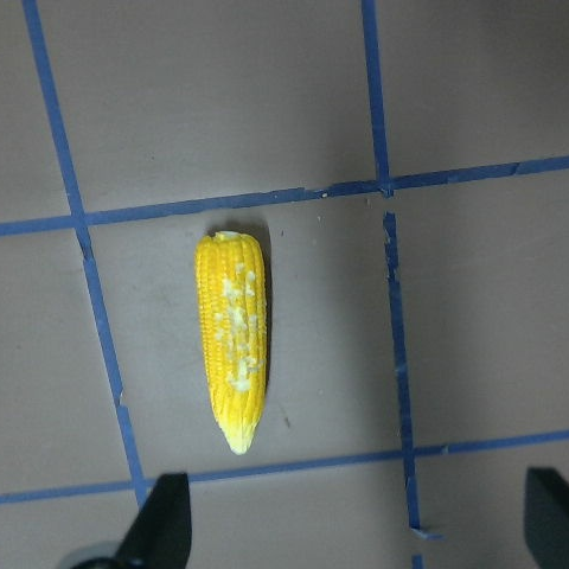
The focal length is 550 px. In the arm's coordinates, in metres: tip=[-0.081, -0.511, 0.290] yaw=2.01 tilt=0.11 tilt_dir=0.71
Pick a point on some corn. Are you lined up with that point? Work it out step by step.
Corn: pixel (229, 257)
Where the gripper would land: (316, 280)
Gap right in the picture ≈ -0.063 m
Gap up in the picture ≈ 0.028 m
Picture right, in the arm's axes = (cos(yaw), sin(yaw)) = (cos(2.01), sin(2.01)) = (-0.425, 0.905)
Picture up, in the arm's axes = (-sin(yaw), cos(yaw)) = (-0.905, -0.425)
Move = gap right · picture right + gap up · picture up = -0.063 · (-0.425, 0.905) + 0.028 · (-0.905, -0.425) = (0.001, -0.069) m
Goal = tip + move = (-0.081, -0.511) + (0.001, -0.069) = (-0.080, -0.580) m
Distance to move = √(0.001² + (-0.069)²) = 0.069 m
Lined up (within 0.02 m)? 0.069 ≥ 0.02, so no
